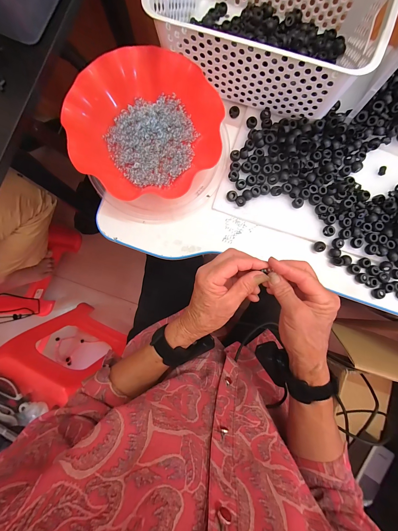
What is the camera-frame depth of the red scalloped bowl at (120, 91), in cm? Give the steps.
Opposite edges: (60, 117), (224, 117)
Real size across the line of sight ≈ 25.7 cm
Apparent size = 224 - 60 = 164 px
Focal length ≈ 220 px
Distance = focal length × real size / apparent size = 220 × 25.7 / 164 = 34.5 cm
